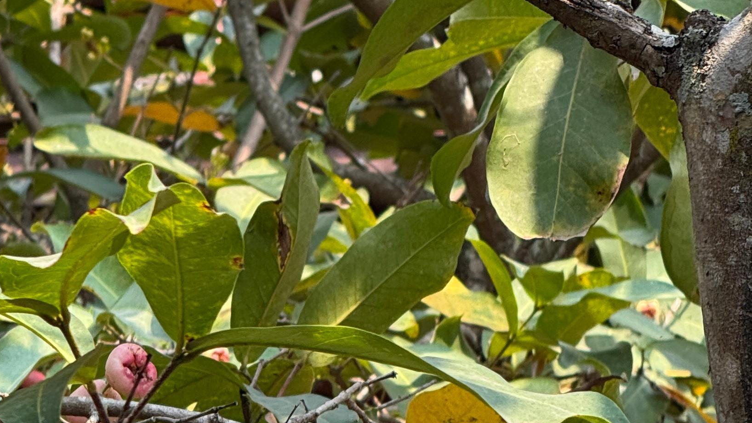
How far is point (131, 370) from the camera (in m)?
3.024
